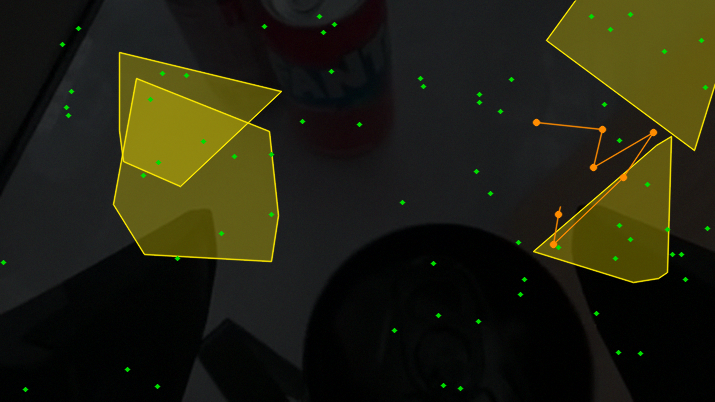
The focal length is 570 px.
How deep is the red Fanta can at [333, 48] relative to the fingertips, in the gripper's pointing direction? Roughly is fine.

17 centimeters forward.

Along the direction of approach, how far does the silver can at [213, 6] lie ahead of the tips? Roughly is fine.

Approx. 21 centimeters.

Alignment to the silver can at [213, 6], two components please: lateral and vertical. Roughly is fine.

Translate 8 centimeters left and 2 centimeters up.

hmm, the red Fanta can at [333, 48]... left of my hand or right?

Left, judging by the image.

